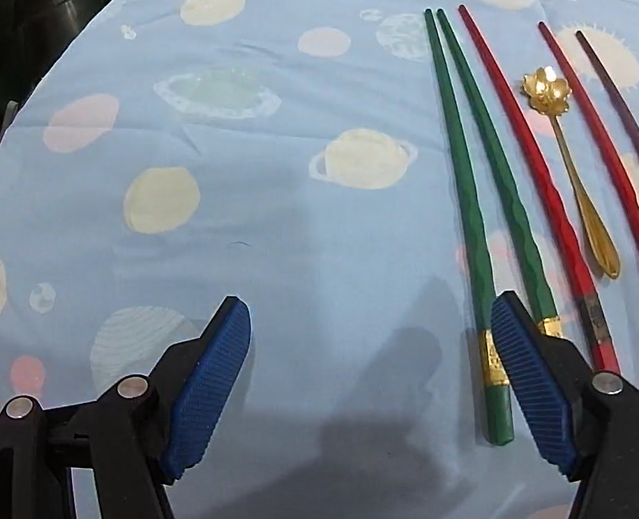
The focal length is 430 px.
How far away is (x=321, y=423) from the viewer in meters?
0.132

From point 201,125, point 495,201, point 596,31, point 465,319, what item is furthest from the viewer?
point 596,31

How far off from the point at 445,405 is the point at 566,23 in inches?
10.06

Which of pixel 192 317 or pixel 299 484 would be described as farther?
pixel 192 317

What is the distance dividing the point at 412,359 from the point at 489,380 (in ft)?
0.088

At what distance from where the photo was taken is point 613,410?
0.063 meters

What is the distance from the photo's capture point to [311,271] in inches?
6.12

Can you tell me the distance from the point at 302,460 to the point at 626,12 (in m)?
0.364

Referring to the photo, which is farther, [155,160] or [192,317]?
[155,160]

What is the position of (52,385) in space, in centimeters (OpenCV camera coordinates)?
(-10.3, 5.3, 13.8)

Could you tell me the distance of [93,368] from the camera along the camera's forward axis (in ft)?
0.465

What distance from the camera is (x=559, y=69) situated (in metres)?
0.200

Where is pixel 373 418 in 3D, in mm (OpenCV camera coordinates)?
(16, 52, 131)

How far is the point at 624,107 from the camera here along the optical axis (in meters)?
0.183

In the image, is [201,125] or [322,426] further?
[201,125]

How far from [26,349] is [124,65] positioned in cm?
16.9

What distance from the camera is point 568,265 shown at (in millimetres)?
147

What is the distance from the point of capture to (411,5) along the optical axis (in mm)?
233

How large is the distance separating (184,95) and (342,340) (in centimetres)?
14.6

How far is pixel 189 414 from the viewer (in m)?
0.081

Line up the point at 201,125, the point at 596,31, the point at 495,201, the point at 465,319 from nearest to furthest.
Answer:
the point at 465,319, the point at 495,201, the point at 201,125, the point at 596,31

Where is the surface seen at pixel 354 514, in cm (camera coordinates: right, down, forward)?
(0.8, 8.1, 11.7)

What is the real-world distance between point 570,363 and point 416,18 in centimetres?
22.3
